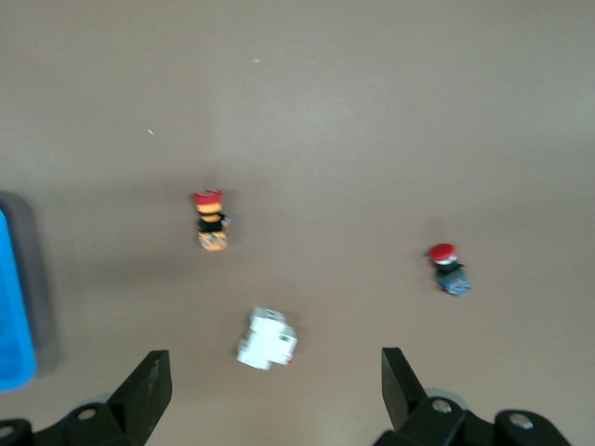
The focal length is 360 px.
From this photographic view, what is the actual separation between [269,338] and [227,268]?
11.8 cm

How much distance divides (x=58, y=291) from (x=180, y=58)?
356mm

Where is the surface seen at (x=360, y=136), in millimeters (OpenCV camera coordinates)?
(86, -125, 511)

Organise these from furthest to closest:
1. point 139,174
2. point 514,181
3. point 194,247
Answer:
point 514,181 > point 194,247 > point 139,174

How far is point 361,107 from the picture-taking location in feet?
1.648

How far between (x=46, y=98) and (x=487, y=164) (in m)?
0.616

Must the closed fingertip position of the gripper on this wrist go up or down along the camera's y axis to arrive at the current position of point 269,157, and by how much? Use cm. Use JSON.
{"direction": "up", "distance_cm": 15.2}

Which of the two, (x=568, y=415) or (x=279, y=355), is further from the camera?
(x=568, y=415)

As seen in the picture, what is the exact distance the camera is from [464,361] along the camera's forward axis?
618 mm

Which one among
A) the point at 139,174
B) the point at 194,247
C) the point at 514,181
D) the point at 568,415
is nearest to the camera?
the point at 139,174

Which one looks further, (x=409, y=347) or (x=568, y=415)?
(x=568, y=415)

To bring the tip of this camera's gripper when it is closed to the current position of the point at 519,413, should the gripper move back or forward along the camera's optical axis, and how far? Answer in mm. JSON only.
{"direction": "back", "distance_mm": 66}

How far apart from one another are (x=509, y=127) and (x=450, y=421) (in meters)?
0.561

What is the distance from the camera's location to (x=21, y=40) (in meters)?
0.425

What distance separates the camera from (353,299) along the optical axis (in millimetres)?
562

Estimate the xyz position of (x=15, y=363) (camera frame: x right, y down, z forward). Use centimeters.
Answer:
(-39.1, 19.2, 49.2)

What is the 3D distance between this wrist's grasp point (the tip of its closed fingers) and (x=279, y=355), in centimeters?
38.3

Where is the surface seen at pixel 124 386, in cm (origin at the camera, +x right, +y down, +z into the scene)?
(-5.9, 5.4, 11.9)

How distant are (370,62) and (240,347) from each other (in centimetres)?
45.2

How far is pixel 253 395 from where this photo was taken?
1.869 feet

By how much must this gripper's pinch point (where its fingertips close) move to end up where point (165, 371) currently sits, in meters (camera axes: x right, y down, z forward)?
(-0.044, 0.001, -0.017)

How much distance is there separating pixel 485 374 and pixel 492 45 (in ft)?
1.770

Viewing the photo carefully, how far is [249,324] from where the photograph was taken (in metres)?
0.544

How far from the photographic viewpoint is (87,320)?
0.505m

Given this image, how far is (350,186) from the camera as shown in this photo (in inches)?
20.59

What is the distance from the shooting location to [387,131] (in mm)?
515

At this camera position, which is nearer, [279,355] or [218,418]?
[279,355]
